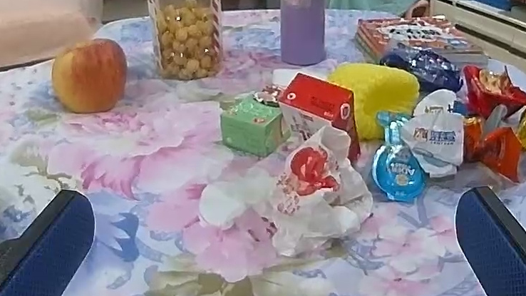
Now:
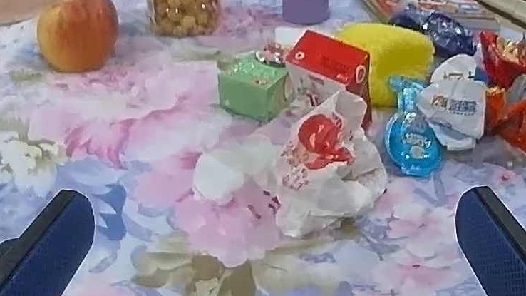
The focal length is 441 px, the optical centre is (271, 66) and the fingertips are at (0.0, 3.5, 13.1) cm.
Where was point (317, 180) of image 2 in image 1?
[307, 205]
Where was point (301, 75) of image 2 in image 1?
[293, 113]
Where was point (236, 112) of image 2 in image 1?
[238, 148]
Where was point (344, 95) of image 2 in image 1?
[330, 130]
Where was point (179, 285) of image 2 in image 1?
out of view
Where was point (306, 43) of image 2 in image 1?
[296, 84]
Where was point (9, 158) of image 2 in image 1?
[30, 190]
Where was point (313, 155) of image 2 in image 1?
[304, 183]
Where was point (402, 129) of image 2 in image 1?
[387, 159]
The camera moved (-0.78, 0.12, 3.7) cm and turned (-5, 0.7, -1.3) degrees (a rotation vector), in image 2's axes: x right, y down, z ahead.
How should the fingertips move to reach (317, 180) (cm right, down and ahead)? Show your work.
Match in image 1: (307, 205)
Lens distortion: small
Corrected for the turn = (307, 205) rotated by (5, -0.7, 1.3) degrees = (298, 164)
Disparity in x = 298 − 317 = -19 px
Pixels from centre = 298 − 271 = 27 px
Depth = (focal length × move right − pixels from centre × move ahead) / disparity = (441 × (-0.78) − 27 × 3.7) / (-19) = (-343.98 − 99.9) / (-19) = -443.88 / (-19) = 23.4 cm
Right of the camera ≈ 2.5 cm
Down from the camera ≈ 6.2 cm
From the fingertips = (right, down, depth) − fingertips = (2.5, 6.2, 23.4) − (0.0, 3.5, 13.1) = (2.5, 2.7, 10.3) cm
Between the fingers? no
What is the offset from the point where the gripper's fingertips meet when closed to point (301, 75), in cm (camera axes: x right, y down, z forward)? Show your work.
Match in image 1: (293, 113)
Lens distortion: small
Corrected for the turn = (293, 113) rotated by (5, -0.7, 1.3) degrees = (287, 75)
Disparity in x = 287 − 301 = -14 px
Pixels from centre = 287 − 271 = 16 px
Depth = (focal length × move right − pixels from centre × move ahead) / disparity = (441 × (-0.78) − 16 × 3.7) / (-14) = (-343.98 − 59.2) / (-14) = -403.18 / (-14) = 28.8 cm
Right of the camera = (x − centre x) × depth / focal length = (301 − 271) × 28.8 / 441 = 2.0 cm
Down from the camera = (y − centre y) × depth / focal length = (75 − 66) × 28.8 / 441 = 0.6 cm
From the fingertips = (right, down, depth) − fingertips = (2.0, 0.6, 28.8) − (0.0, 3.5, 13.1) = (2.0, -2.9, 15.7) cm
Between the fingers? no
